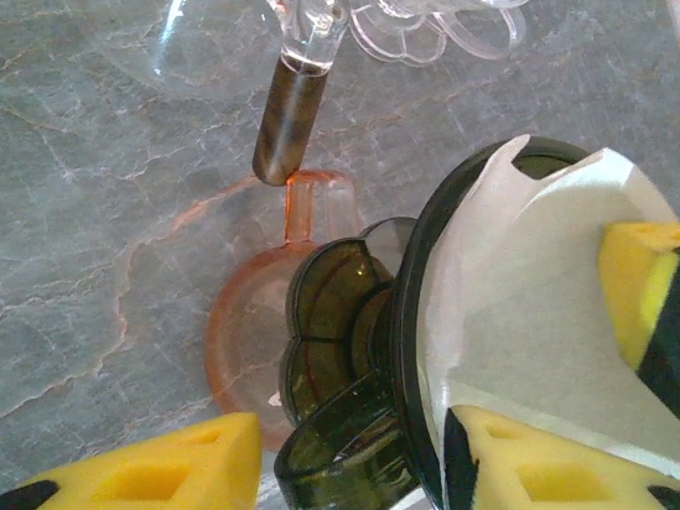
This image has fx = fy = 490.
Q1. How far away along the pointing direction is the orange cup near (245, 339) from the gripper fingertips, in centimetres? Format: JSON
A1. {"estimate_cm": 12.7}

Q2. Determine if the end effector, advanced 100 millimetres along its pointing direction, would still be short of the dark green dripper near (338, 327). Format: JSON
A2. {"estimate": false}

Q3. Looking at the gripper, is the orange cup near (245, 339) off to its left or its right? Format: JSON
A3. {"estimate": "left"}

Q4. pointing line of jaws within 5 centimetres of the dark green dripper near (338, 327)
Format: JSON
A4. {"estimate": true}

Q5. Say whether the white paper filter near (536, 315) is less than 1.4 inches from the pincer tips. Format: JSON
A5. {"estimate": false}

